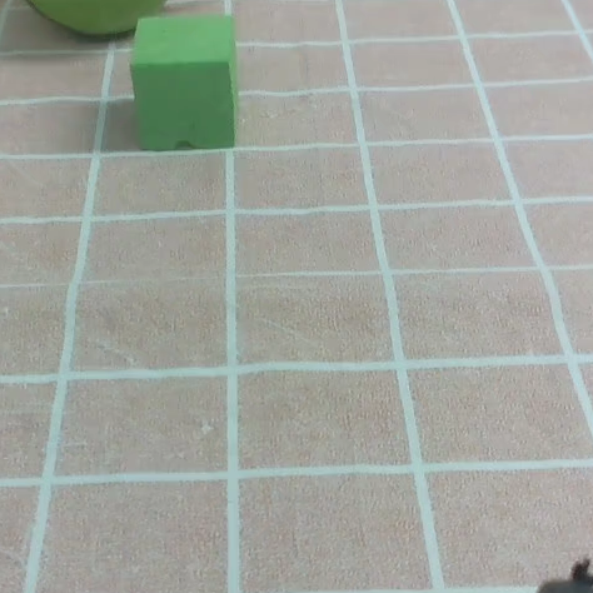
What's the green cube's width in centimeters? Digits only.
3.5
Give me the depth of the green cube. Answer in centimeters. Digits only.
38.5
